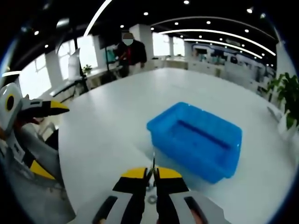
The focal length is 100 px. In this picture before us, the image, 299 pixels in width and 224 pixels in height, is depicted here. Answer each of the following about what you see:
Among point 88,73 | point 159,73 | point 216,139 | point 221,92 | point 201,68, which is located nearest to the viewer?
point 216,139

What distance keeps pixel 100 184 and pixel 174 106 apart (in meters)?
0.228

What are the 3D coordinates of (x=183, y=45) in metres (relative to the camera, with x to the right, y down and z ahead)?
(1.927, -4.305, 4.377)

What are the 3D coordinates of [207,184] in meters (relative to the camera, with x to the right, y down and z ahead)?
(0.099, 0.113, 0.124)

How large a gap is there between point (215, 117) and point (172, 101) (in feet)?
0.634

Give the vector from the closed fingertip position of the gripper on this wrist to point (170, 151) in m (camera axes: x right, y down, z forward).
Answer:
(0.032, -0.005, 0.042)

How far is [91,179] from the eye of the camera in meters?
0.141

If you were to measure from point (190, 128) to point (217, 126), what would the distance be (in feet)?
0.223

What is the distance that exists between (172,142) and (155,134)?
0.124 feet

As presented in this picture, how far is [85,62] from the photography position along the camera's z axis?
295.9 cm

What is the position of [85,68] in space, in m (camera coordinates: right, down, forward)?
(-1.985, -1.571, 2.256)

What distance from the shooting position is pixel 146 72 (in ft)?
2.762

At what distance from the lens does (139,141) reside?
0.221 meters

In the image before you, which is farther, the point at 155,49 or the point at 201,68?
the point at 155,49

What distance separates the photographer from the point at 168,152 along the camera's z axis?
175mm

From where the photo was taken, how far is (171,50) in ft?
14.743

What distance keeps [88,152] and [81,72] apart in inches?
31.14

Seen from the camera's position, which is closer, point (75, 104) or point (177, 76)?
point (75, 104)

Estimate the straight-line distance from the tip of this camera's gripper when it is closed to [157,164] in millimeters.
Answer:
51

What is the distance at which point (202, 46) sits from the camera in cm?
362.1

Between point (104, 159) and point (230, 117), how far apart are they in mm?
389

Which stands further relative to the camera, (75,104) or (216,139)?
(75,104)

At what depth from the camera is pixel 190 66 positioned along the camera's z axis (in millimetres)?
2251

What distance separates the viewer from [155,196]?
0.122 meters

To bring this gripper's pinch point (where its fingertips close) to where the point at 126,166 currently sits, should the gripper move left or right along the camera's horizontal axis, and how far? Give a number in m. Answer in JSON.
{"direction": "left", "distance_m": 0.051}

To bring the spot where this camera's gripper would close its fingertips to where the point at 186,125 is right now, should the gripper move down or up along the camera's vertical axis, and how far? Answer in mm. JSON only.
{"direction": "up", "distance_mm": 45}

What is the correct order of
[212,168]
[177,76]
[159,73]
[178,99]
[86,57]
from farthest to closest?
[86,57] → [159,73] → [177,76] → [178,99] → [212,168]
